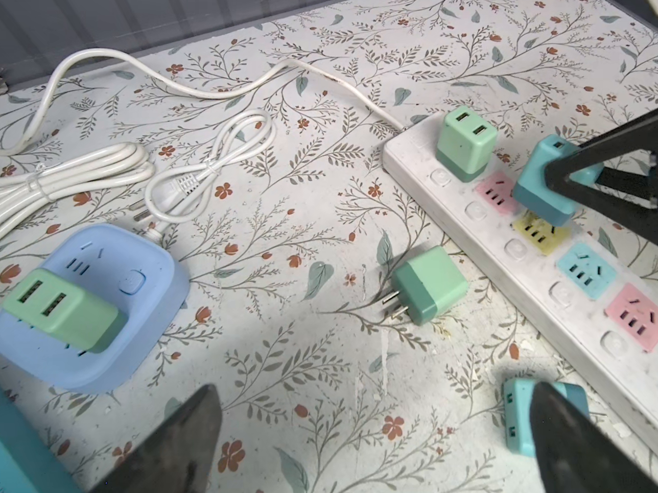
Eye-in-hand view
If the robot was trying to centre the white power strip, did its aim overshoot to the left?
yes
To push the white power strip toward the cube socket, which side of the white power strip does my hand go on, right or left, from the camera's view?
right
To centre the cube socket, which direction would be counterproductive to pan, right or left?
right
